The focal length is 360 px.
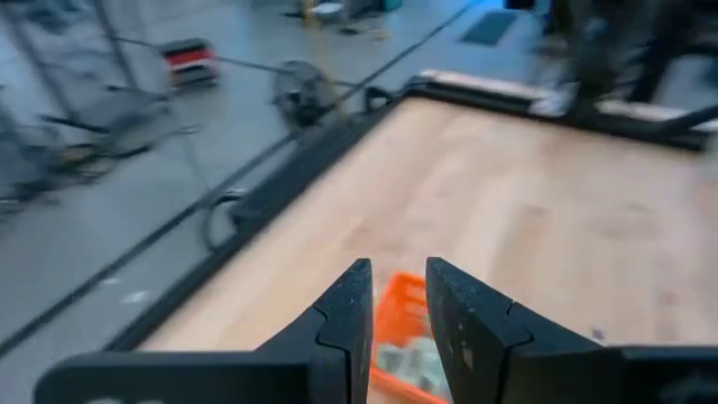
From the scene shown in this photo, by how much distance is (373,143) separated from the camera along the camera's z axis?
69.3cm

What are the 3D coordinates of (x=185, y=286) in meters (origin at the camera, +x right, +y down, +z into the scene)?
(-0.208, 0.095, 0.426)

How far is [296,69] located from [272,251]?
153.5 cm

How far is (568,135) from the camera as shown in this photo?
0.697 meters

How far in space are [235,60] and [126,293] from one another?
9.168ft

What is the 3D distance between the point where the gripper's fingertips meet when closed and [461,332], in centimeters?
3.5

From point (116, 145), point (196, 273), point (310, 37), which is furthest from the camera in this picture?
point (310, 37)

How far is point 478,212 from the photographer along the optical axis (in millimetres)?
536

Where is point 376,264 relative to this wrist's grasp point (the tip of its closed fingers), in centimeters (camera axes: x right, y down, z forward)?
(0.8, 5.6, 35.7)

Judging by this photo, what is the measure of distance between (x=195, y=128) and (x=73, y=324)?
5.121 feet

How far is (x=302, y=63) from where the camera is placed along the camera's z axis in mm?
1806

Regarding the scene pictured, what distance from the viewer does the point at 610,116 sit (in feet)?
2.332

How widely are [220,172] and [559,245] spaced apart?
78.99 inches

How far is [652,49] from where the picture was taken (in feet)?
3.287

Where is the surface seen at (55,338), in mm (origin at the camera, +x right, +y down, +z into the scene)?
(-1138, 492, 1335)

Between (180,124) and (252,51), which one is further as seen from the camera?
(252,51)

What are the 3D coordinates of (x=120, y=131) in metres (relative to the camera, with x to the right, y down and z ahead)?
(-1.689, -0.517, 2.519)

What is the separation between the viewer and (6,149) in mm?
2313

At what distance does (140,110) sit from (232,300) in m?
2.718

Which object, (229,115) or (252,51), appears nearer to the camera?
(229,115)

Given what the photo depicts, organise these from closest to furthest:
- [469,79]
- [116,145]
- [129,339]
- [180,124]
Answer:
[129,339]
[469,79]
[116,145]
[180,124]

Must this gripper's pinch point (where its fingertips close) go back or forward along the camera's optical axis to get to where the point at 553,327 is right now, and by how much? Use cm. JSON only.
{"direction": "back", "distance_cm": 4.5}

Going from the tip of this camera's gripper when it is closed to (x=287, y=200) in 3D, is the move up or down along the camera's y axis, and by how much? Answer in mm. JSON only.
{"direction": "up", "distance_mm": 27}

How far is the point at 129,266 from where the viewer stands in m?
1.597

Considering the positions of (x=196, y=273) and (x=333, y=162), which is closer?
(x=196, y=273)

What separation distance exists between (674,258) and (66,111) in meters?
3.098

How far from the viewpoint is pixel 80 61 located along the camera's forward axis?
10.354 ft
